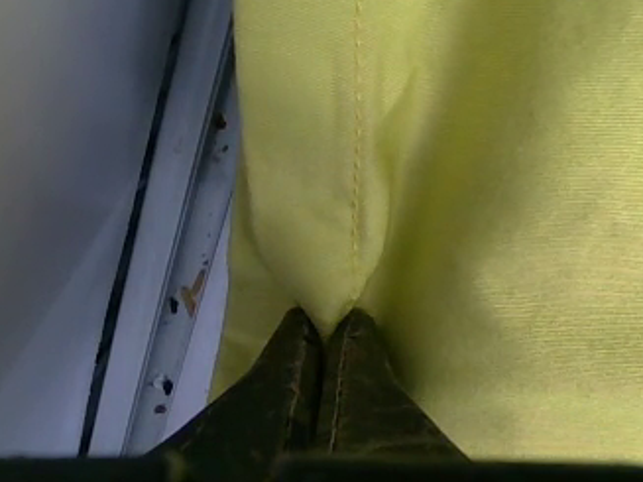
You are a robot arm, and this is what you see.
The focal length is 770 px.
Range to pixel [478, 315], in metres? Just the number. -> 0.136
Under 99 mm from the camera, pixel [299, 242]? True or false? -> False.
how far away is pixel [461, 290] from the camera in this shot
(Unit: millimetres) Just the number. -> 136
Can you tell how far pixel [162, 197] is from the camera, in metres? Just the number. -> 0.187
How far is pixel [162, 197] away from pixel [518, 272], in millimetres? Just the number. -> 92
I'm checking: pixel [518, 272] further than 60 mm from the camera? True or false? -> True.
